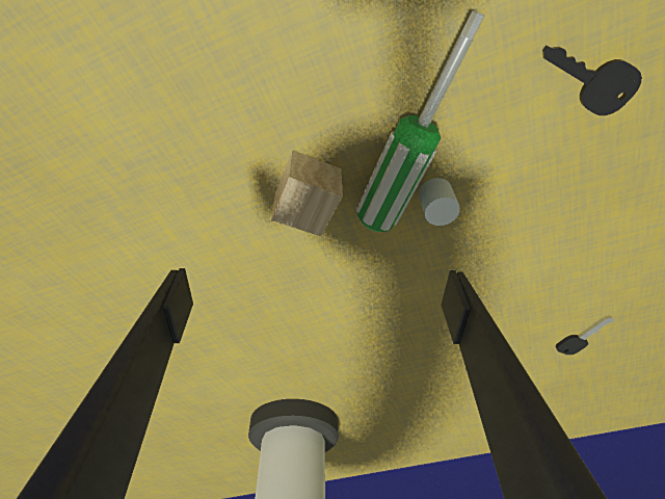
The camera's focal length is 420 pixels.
* **the key at (580, 340) depth from viewpoint:** 34.4 cm.
* **end effector tip to the key at (599, 81) distance:** 17.4 cm.
* **the cap horizontal side vs hand:** Right.
* **the screwdriver horizontal side vs hand:** Right.
* **fingers to the cube forward along the gripper's pointing direction:** 7.4 cm.
* **the screwdriver distance along gripper axis:** 7.8 cm.
* **fingertip-to-key at (580, 340) lateral offset:** 21.0 cm to the right.
